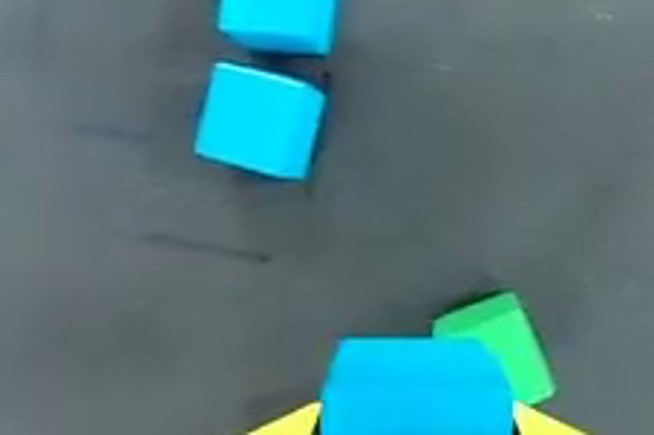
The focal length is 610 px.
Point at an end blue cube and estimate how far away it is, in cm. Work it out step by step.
Position in the image: (260, 119)
Edge pixels: (248, 168), (272, 73)
Span in the image = √((272 - 248)² + (168 - 73)²) = 98 px
Actual span ≈ 3.0 cm
Depth = focal length × actual span / span in the image = 610 × 3.0 / 98 = 18.7 cm
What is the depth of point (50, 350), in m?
0.217
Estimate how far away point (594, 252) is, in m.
0.203
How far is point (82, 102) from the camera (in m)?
0.215
